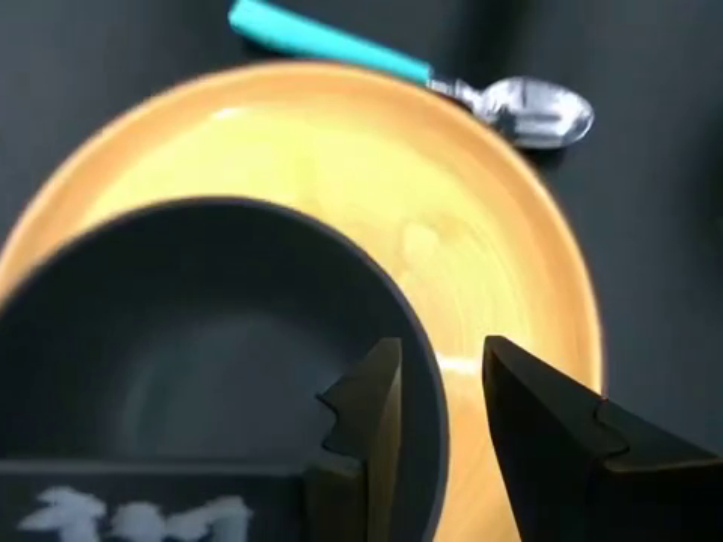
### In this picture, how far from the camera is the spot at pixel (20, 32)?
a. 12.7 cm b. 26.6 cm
b.

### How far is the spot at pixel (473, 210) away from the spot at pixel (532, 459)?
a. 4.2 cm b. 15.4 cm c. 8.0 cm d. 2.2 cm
b.

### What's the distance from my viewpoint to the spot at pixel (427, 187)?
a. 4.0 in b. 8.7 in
b.

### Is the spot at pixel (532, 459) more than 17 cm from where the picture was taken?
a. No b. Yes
a.

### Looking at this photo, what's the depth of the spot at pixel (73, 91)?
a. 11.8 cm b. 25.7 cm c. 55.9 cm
b.

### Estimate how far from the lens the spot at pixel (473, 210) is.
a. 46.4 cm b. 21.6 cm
b.

